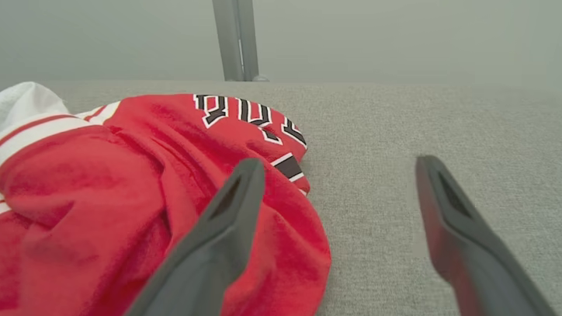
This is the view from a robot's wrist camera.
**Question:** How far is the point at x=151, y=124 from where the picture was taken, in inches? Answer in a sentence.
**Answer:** Measured from the camera, the point at x=151, y=124 is 9.1 in away.

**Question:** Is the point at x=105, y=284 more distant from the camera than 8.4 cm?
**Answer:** yes

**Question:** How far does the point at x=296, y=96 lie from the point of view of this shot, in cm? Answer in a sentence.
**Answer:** Measured from the camera, the point at x=296, y=96 is 40.4 cm away.

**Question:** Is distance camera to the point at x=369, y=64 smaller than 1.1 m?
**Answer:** yes

